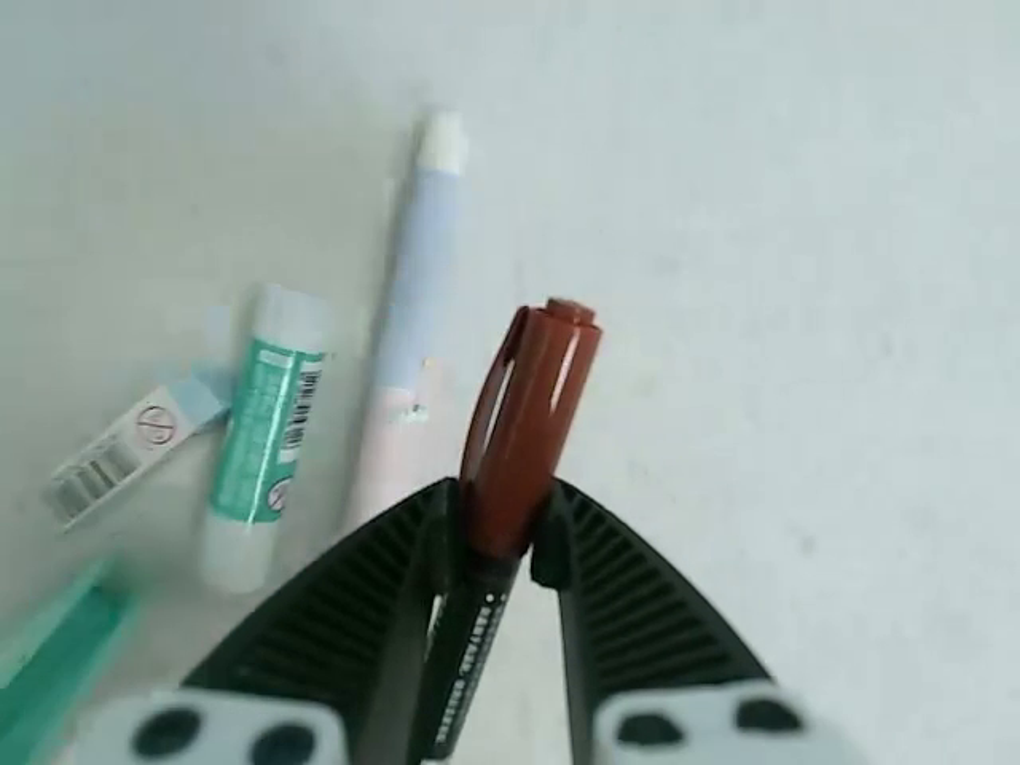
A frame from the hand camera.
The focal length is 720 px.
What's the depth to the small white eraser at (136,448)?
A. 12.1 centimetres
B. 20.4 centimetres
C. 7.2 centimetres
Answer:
B. 20.4 centimetres
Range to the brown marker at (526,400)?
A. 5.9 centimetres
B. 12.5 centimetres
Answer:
B. 12.5 centimetres
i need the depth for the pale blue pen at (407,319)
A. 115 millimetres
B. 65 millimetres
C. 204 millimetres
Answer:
C. 204 millimetres
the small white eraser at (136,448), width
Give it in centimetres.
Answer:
1.6 centimetres
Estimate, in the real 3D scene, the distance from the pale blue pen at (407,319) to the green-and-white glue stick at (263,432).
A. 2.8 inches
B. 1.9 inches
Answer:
B. 1.9 inches
